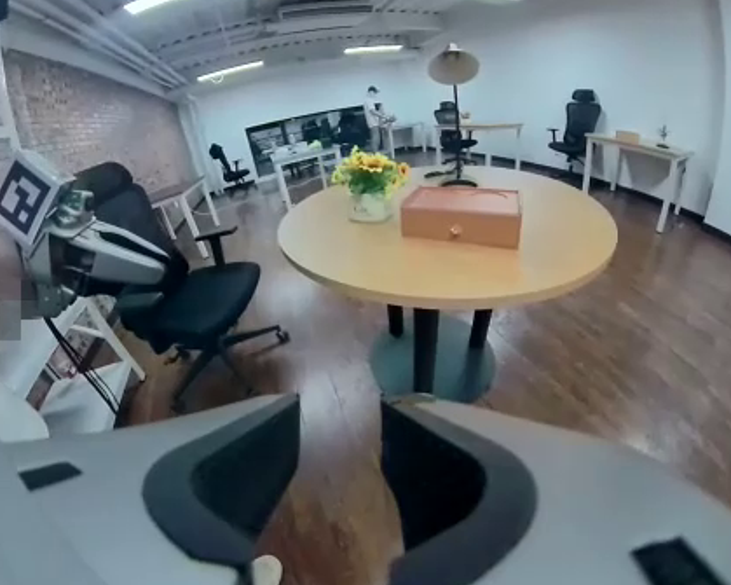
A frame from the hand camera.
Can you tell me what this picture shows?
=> A gripper's view of an office-like room with a round wooden table holding flowers, a box and a lamp, with desks, black chairs and a person farther back.
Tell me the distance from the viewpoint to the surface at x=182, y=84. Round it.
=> 11 ft
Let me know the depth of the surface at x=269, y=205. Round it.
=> 12 ft
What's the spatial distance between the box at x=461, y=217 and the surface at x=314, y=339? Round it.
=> 3 ft
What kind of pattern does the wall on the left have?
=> A brick pattern
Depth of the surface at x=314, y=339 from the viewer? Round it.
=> 4 ft
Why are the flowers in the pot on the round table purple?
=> They aren't purple; the flowers are mostly yellow.
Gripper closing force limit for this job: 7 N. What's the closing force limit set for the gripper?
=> 7 N
